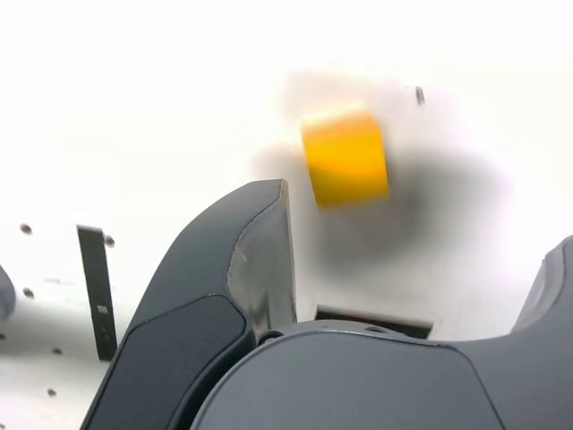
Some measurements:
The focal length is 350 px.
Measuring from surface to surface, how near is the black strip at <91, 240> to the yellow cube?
17 centimetres
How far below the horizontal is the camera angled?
62 degrees
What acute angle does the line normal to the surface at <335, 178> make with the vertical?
4 degrees
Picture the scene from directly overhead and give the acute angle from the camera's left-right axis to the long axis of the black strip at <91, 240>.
82 degrees
